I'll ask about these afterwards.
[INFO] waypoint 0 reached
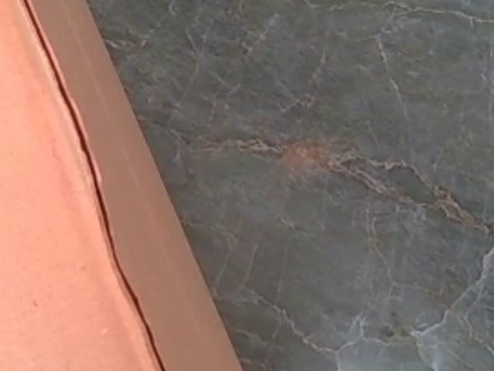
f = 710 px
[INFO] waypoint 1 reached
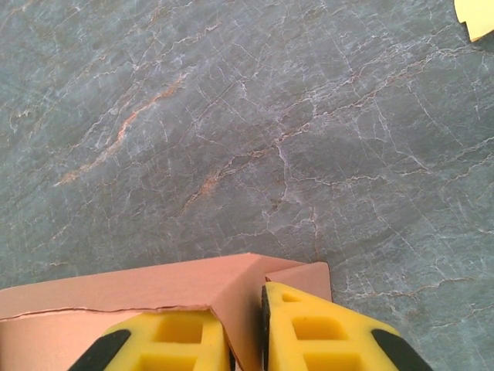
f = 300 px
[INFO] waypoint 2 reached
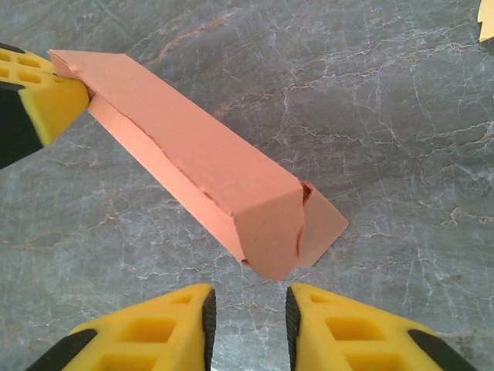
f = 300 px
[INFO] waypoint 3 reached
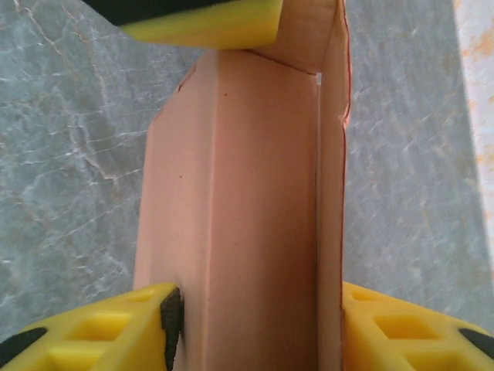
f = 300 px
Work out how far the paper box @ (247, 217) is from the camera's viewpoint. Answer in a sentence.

Judging by eye, the paper box @ (247, 217) is 84 millimeters from the camera.

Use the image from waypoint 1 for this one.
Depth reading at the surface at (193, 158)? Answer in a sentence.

In camera coordinates, the surface at (193, 158) has a depth of 246 millimeters.

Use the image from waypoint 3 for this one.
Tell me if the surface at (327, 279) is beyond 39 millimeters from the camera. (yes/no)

Yes

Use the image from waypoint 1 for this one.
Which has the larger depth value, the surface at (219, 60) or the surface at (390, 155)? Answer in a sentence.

For the surface at (219, 60) versus the surface at (390, 155), the deeper object is the surface at (219, 60).

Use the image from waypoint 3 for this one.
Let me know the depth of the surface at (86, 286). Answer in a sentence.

The surface at (86, 286) appears at a camera distance of 151 millimeters.

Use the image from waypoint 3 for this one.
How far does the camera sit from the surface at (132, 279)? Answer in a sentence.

Measured from the camera, the surface at (132, 279) is 162 millimeters away.

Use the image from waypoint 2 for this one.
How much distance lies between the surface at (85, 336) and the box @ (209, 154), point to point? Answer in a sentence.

The real-world distance between the surface at (85, 336) and the box @ (209, 154) is approximately 73 millimeters.

